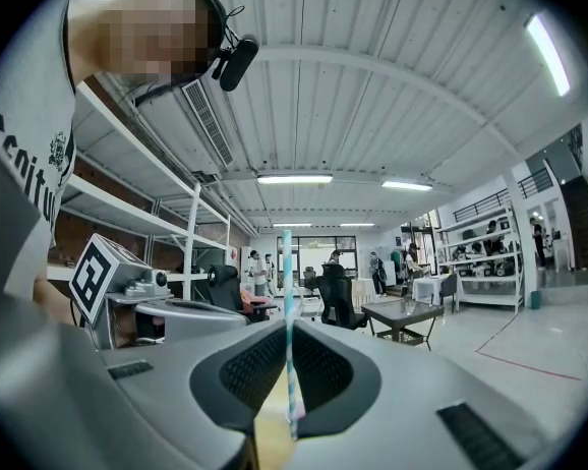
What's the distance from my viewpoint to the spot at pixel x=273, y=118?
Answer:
1.59 m
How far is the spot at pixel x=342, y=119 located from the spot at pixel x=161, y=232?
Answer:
2.32 m
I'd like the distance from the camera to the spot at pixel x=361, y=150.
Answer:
2.10 m
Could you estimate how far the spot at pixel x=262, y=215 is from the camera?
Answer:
4.19 m
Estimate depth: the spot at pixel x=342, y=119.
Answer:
1.59 m
